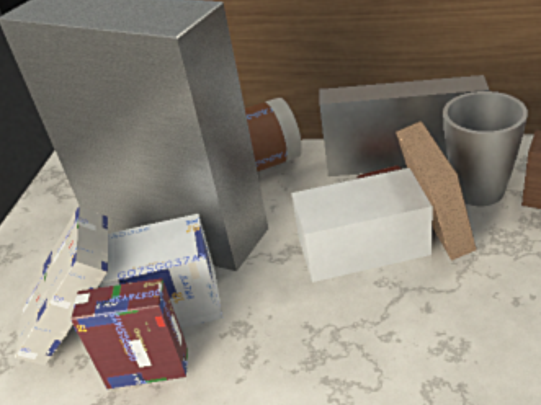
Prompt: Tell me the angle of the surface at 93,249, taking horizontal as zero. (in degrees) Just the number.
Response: 43

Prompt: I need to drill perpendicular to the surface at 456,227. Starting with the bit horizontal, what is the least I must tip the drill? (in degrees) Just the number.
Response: 0

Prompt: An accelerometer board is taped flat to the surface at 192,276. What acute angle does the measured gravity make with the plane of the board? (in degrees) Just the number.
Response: 0

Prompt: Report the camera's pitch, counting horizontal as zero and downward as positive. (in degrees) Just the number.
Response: 37

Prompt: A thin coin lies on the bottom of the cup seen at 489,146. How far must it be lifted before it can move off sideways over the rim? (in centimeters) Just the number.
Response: 7.7

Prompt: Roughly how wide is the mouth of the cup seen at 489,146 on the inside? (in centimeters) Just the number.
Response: 5.9

